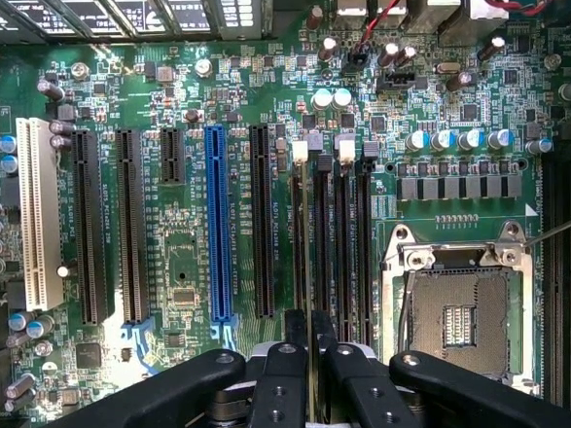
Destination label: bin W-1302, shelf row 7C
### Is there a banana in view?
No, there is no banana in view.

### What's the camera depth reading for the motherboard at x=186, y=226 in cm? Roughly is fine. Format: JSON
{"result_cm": 19}

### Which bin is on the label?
Bin W-1302

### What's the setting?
Inside a computer, over its circuit board

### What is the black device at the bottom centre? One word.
Gripper

